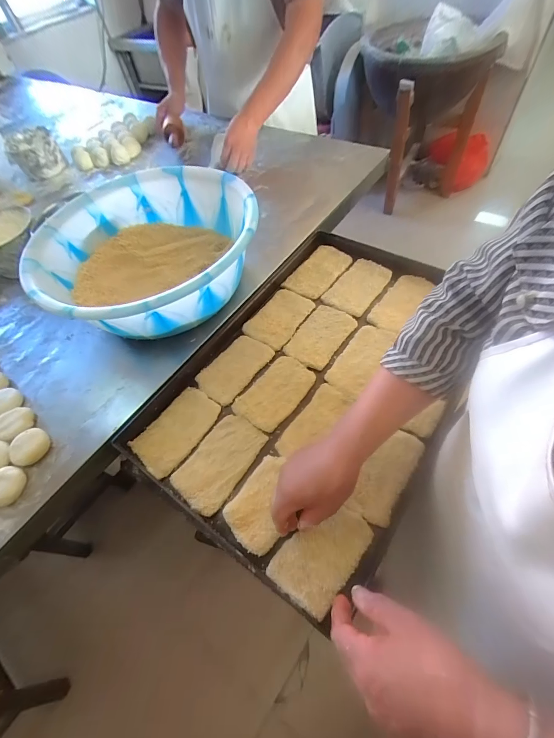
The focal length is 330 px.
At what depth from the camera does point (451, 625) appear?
414 millimetres

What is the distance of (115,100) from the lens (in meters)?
1.27

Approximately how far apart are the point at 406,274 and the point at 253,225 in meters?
0.33

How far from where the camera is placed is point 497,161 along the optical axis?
6.175 feet

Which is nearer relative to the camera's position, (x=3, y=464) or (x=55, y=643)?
(x=3, y=464)

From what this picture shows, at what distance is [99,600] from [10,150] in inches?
57.70

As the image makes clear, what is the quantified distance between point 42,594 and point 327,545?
1.13 m

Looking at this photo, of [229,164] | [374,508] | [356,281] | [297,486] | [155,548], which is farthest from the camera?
[155,548]

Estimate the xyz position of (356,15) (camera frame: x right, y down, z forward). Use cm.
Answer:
(37.0, -164.5, 151.9)

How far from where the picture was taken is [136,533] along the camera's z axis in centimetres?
126.2

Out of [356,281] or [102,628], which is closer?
[356,281]

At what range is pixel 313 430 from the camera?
1.704 ft

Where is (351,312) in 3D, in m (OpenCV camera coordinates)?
(0.144, -0.109, 0.632)

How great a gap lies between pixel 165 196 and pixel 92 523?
1.13 meters

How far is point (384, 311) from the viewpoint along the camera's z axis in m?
0.62

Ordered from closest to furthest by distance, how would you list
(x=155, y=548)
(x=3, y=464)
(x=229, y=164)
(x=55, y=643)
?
(x=3, y=464), (x=229, y=164), (x=55, y=643), (x=155, y=548)

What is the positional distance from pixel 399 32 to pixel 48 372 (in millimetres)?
2161

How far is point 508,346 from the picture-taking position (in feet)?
0.84

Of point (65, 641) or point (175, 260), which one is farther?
point (65, 641)

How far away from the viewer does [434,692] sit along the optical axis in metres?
0.24

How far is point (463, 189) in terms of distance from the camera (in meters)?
1.97

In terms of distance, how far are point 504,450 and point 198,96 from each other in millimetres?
2477

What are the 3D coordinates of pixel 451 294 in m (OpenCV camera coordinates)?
(0.186, -0.079, 0.347)
